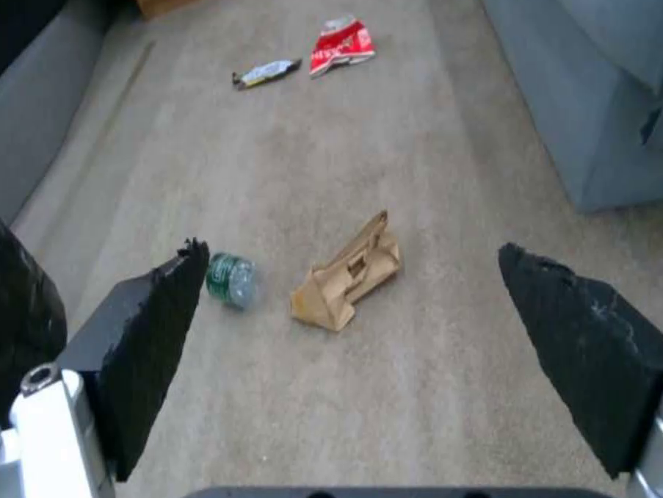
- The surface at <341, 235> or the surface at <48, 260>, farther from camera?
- The surface at <48, 260>
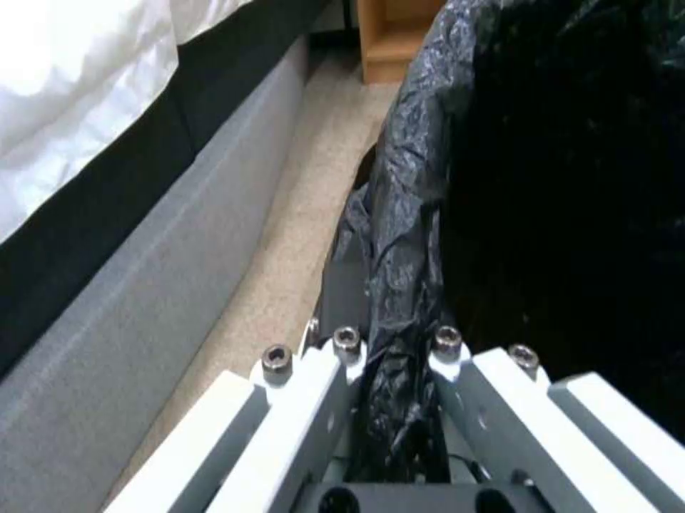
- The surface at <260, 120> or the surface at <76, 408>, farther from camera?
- The surface at <260, 120>
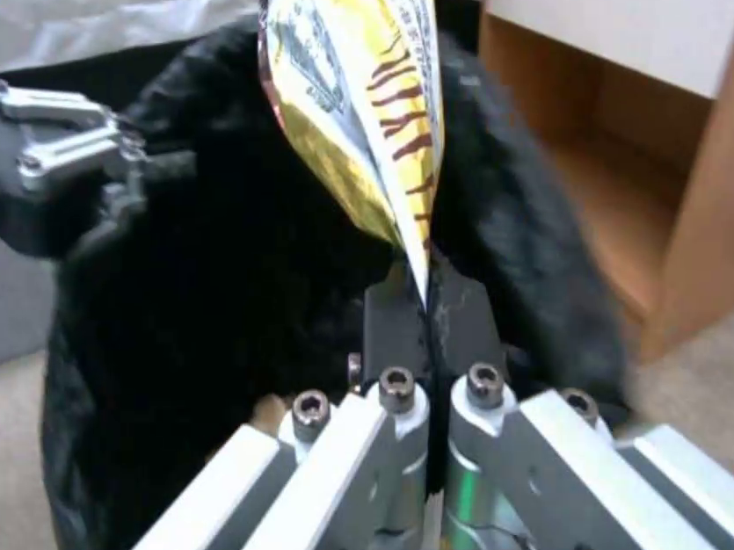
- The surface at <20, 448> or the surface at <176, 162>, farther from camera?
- The surface at <20, 448>
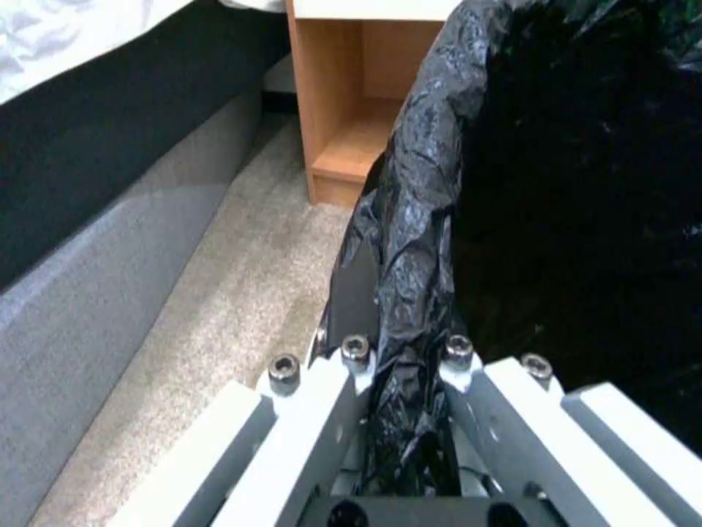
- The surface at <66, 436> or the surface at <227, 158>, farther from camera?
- The surface at <227, 158>
